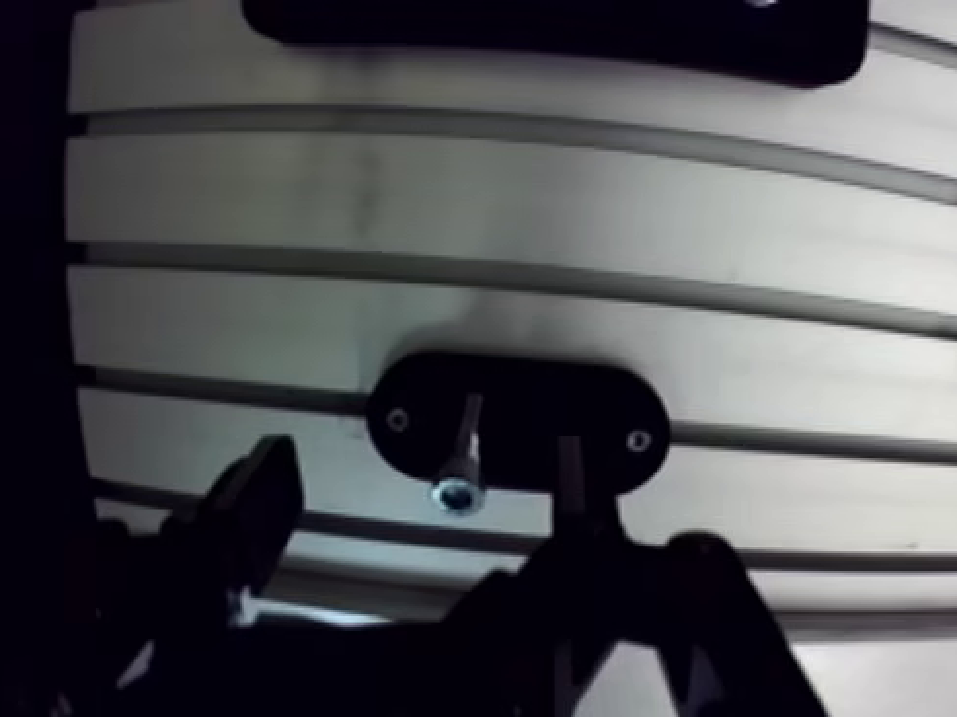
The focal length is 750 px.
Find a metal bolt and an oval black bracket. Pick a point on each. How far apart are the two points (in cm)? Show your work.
Metal bolt: at (638, 439), depth ≈ 25.2 cm
Oval black bracket: at (546, 400), depth ≈ 25.2 cm
Difference in the image plane ≈ 3.4 cm
Depth difference = 25.2 − 25.2 = 0.0 cm
Distance = √(difference in the image plane² + depth difference²) = √(3.4² + 0.0²) = 3.4 cm
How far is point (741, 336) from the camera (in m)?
0.253
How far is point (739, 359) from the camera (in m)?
0.256
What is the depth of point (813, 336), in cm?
25.3
